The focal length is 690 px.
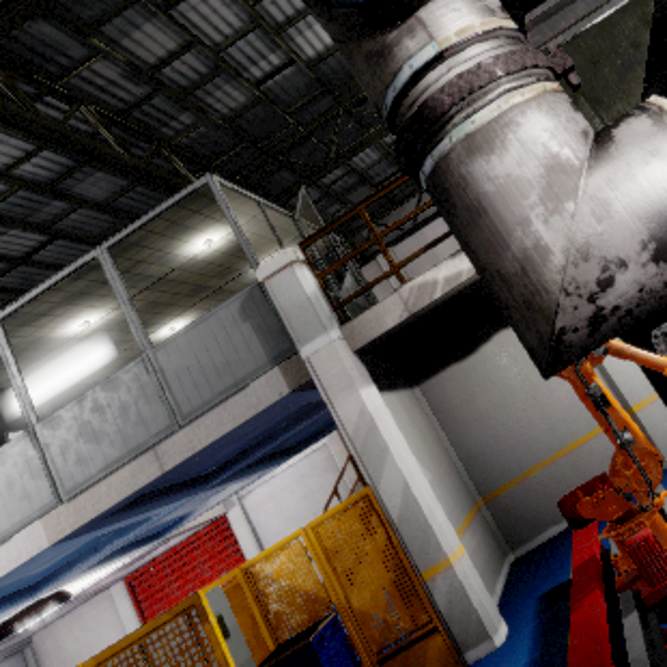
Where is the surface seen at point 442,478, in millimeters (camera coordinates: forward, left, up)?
(11146, -1766, -2178)

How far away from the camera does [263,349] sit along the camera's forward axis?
9.85 meters

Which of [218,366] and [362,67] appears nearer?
[362,67]

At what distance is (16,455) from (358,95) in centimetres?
870

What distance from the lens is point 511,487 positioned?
12108mm

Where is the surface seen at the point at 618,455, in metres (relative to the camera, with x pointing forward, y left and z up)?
(6.48, -2.72, -1.13)

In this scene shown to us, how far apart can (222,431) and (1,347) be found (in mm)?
3843

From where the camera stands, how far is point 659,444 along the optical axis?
36.4ft

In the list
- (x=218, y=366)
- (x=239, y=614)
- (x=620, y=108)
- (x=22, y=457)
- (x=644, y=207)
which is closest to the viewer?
(x=644, y=207)

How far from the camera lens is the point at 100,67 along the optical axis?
1008cm

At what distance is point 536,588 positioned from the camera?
9.61 metres

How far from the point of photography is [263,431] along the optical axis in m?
12.8

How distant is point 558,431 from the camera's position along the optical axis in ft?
38.9

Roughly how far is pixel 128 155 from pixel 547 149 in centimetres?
1003

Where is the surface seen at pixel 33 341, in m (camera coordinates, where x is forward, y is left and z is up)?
(12.69, 4.92, 0.02)

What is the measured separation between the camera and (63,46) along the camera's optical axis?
9.40 m

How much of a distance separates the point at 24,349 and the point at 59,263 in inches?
110

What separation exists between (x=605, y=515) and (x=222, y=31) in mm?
8657

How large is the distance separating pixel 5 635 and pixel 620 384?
14760 mm

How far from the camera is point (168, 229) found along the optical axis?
36.6ft

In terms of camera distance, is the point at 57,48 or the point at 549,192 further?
the point at 57,48

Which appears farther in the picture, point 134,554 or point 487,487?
point 134,554

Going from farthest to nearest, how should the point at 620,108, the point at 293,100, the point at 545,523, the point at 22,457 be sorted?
the point at 293,100 → the point at 545,523 → the point at 22,457 → the point at 620,108
